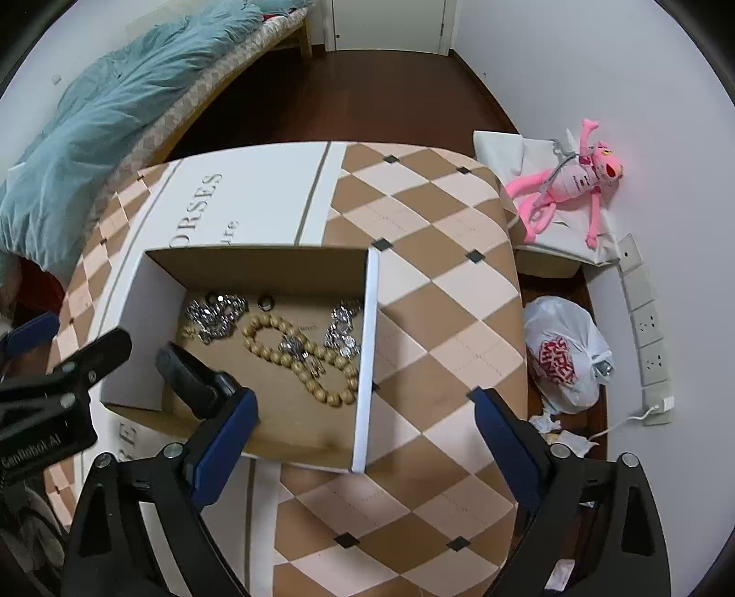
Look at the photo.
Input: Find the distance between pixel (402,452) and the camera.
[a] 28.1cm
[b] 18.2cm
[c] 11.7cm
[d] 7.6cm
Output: [b] 18.2cm
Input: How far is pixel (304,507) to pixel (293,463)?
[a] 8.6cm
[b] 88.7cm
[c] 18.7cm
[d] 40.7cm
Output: [a] 8.6cm
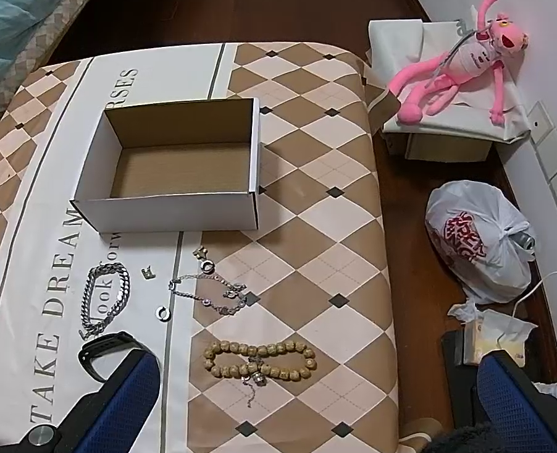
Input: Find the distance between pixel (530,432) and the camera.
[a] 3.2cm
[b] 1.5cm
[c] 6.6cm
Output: [c] 6.6cm
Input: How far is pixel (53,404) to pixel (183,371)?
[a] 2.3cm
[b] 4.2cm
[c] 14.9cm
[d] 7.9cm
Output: [c] 14.9cm
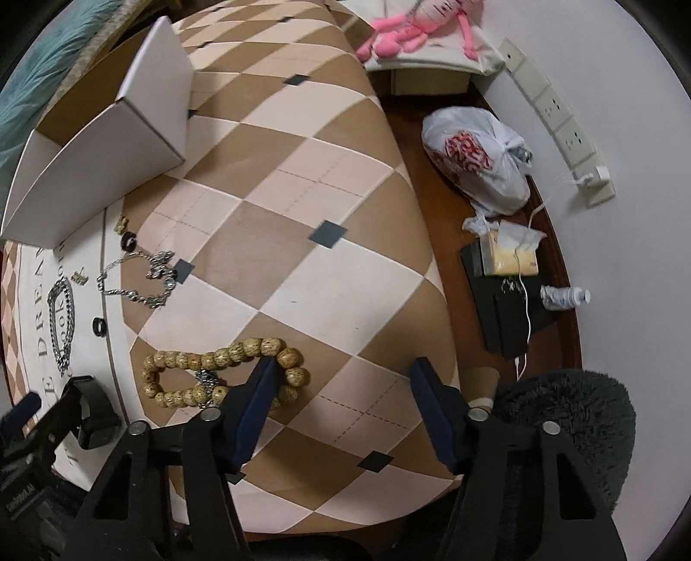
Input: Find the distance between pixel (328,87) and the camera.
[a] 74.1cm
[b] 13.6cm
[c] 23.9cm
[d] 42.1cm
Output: [b] 13.6cm
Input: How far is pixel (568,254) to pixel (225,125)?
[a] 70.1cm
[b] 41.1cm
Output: [a] 70.1cm
